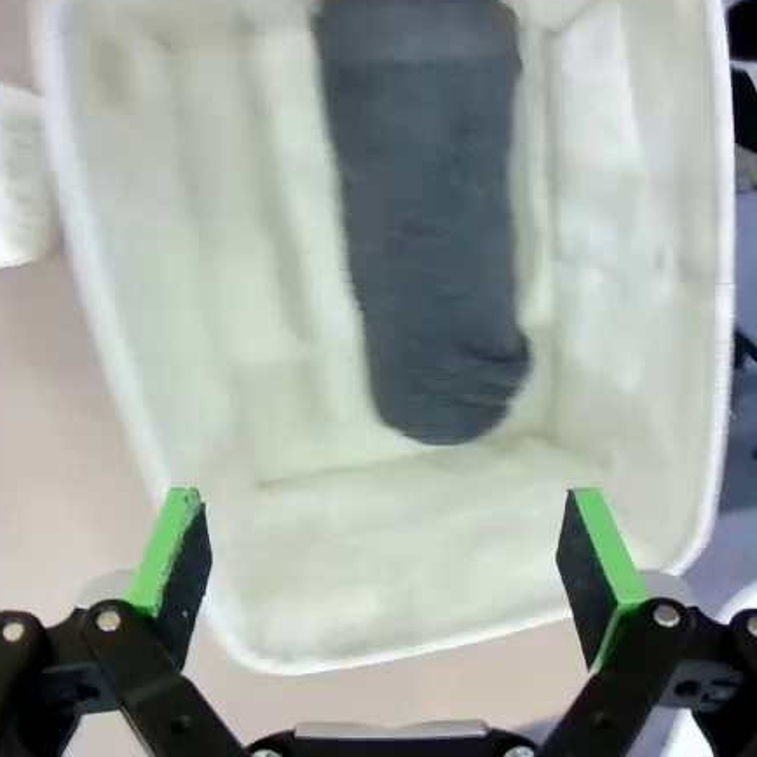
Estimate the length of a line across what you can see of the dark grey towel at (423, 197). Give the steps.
True size: about 6.5 cm
Edge pixels: (342, 208), (508, 186)
Apparent size = sqrt((508 - 342)^2 + (208 - 186)^2) = 167 px
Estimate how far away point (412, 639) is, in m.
0.254
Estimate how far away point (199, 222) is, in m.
0.286
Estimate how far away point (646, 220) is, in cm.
27.1
